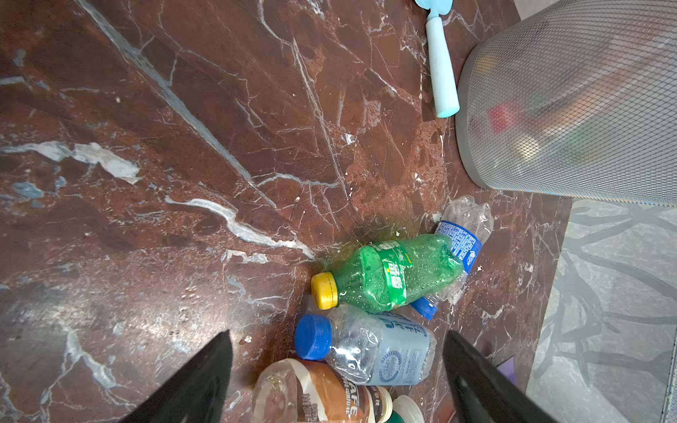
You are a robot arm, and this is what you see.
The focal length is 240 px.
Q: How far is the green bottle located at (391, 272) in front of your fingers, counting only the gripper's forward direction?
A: 0.109 metres
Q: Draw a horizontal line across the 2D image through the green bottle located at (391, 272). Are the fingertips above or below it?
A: below
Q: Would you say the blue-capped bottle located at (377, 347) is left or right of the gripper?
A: right
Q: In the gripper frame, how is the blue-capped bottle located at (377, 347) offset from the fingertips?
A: right 0.038 metres / down 0.109 metres / forward 0.076 metres
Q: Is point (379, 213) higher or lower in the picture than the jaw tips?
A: higher
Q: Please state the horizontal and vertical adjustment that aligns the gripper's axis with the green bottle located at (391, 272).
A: right 0.052 metres / down 0.057 metres
